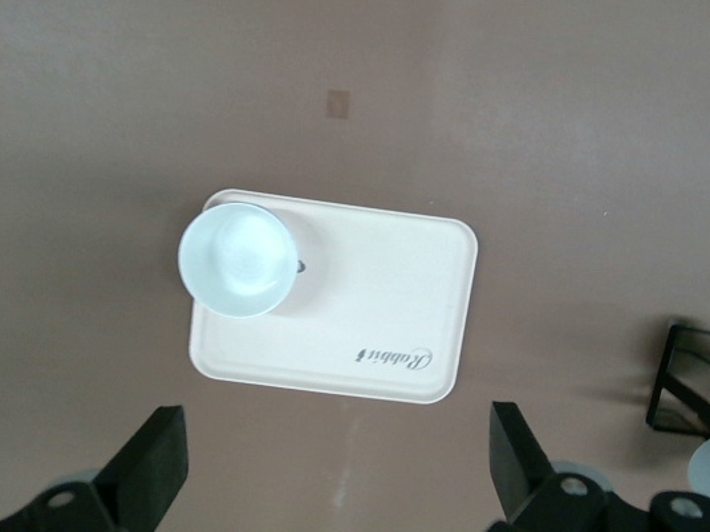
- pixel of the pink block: No pink block visible.
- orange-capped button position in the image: No orange-capped button in this image.
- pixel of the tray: column 369, row 320
